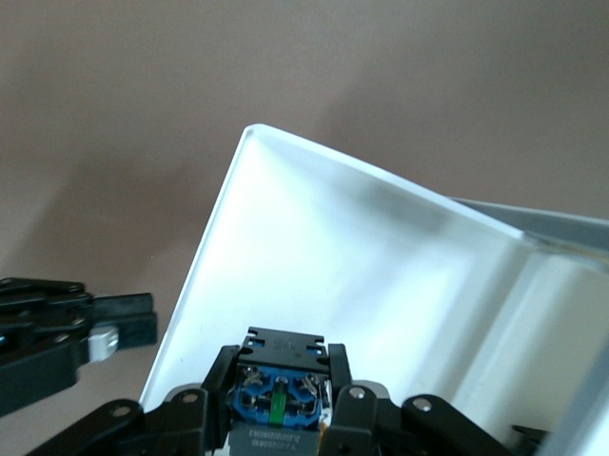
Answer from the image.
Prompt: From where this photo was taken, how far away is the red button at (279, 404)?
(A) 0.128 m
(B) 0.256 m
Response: (A)

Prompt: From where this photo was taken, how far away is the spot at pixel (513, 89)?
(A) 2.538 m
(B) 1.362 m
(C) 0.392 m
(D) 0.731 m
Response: (C)

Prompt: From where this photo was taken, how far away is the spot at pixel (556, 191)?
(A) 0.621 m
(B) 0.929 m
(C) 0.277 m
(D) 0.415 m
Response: (D)

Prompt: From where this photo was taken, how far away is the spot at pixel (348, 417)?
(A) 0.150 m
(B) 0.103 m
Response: (B)

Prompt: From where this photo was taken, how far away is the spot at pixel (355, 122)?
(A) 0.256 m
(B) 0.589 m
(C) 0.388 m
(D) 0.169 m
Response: (C)

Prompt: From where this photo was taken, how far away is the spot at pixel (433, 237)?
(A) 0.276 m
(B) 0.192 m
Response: (A)

